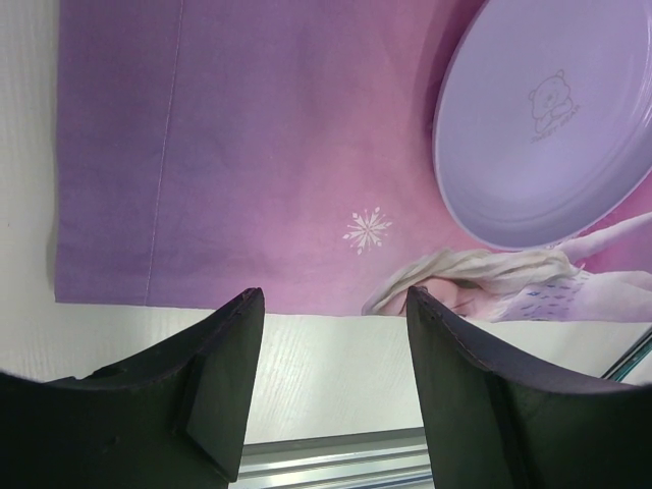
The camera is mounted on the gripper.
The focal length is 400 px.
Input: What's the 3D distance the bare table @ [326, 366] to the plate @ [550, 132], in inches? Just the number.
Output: 9.7
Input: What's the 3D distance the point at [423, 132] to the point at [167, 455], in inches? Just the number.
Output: 8.9
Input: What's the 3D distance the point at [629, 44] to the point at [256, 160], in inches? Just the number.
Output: 10.0
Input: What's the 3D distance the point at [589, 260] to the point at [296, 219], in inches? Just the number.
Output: 11.4
